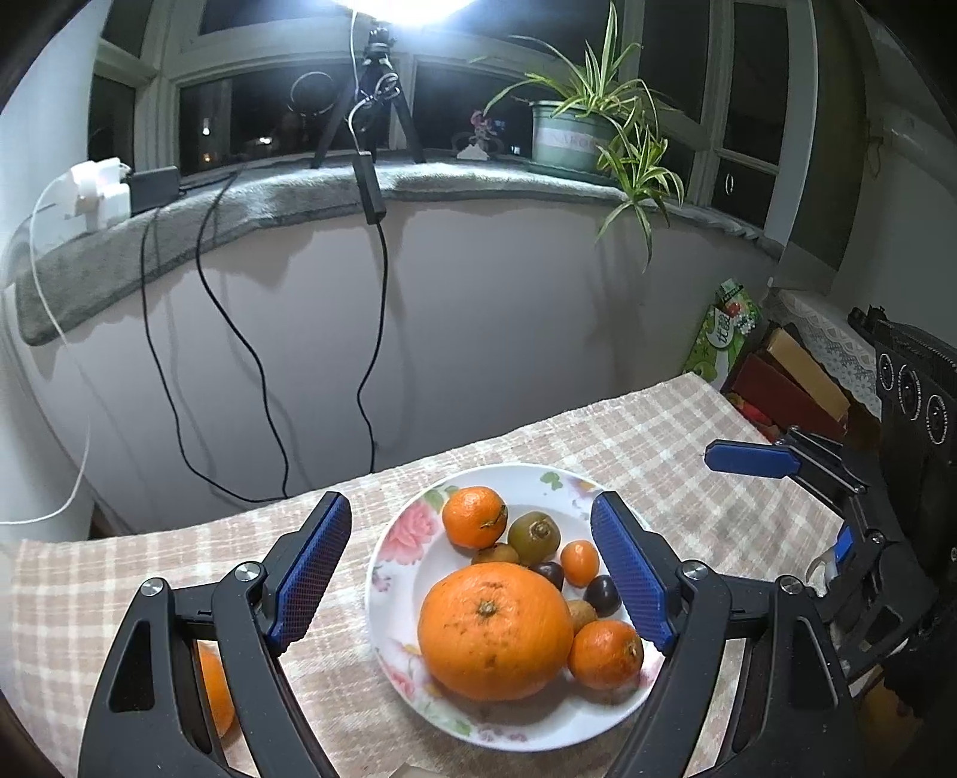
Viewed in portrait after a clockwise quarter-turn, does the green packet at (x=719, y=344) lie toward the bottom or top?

bottom

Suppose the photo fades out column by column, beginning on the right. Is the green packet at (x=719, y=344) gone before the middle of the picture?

yes

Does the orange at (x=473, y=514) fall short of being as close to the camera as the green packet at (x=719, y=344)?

no

